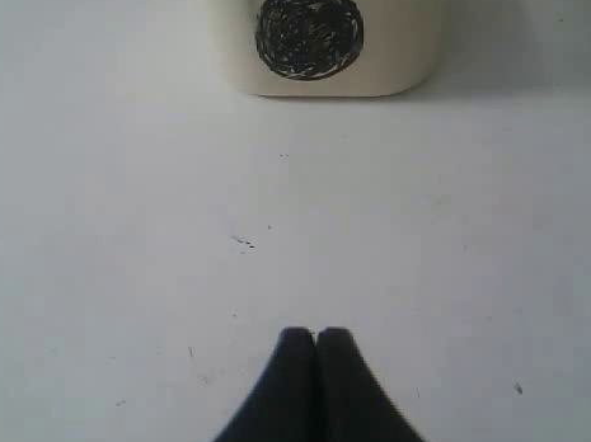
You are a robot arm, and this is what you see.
Guess how far the surface at (530, 116) is from the lens. No need to be exact.
Answer: 40 cm.
Estimate the distance between the camera and the surface at (585, 396). No need to be exact.
Answer: 26 cm.
I want to know how far the surface at (397, 233) is from the surface at (318, 29). No need to be exact.
Answer: 14 cm.
Estimate the distance between the camera and the surface at (54, 268). No need to be exact.
Answer: 33 cm.
How far back from the lens is the surface at (318, 29)? No need to be exact.
Answer: 38 cm.
Tell me the distance from the viewpoint to the surface at (571, 41). No need to be exact.
Answer: 46 cm.
For this image, determine the depth of the surface at (397, 233). No need to be exact.
Answer: 33 cm.
Estimate, in the real 3D scene, the distance from the surface at (530, 116) to the surface at (585, 396). No need to be exact.
Answer: 20 cm.
